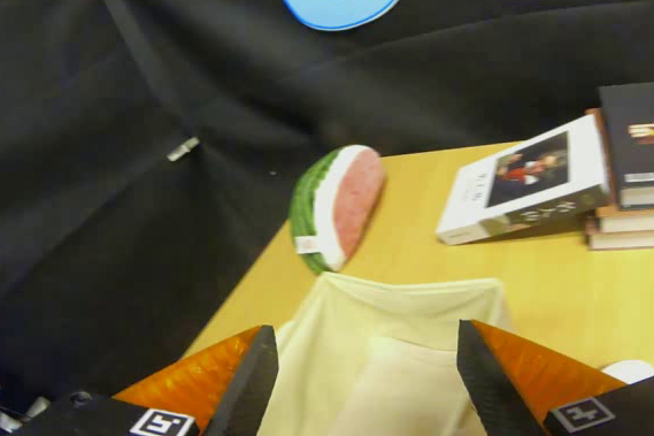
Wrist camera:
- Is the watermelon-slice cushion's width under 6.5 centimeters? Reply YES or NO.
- NO
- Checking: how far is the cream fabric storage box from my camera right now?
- 39.9 centimeters
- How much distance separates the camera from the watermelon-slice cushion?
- 61.4 centimeters
